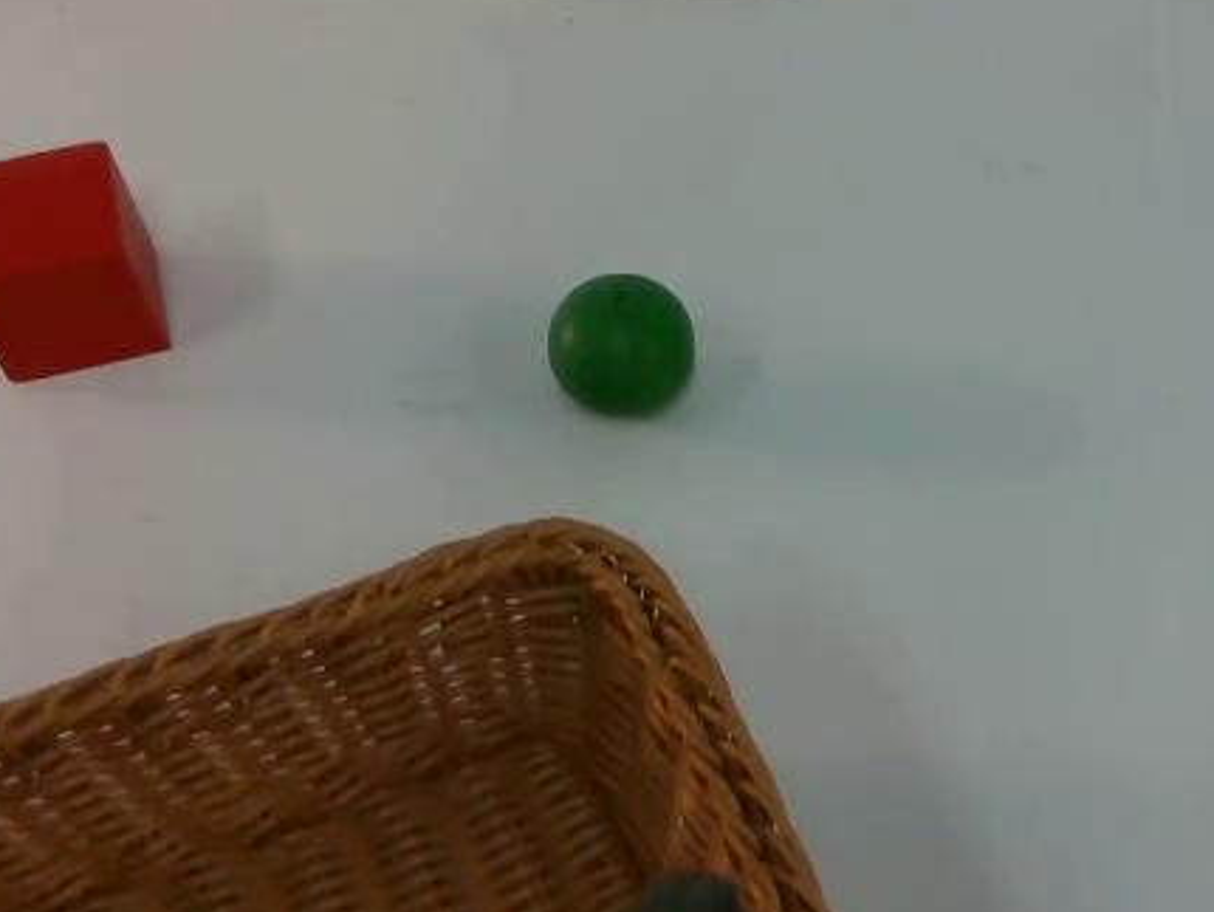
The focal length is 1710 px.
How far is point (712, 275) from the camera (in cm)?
57.7
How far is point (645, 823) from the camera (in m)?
0.437
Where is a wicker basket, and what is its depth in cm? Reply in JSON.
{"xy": [272, 885], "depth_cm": 43.8}
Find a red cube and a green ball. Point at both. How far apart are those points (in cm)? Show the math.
Red cube: at (52, 258), depth ~ 51.0 cm
Green ball: at (625, 337), depth ~ 51.5 cm
Offset across the image ~ 16.9 cm
Depth offset = 51.5 - 51.0 = 0.5 cm
Straight-line distance = sqrt(offset across the image**2 + depth offset**2) = sqrt(16.9**2 + 0.5**2) = 16.9 cm
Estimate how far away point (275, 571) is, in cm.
50.6
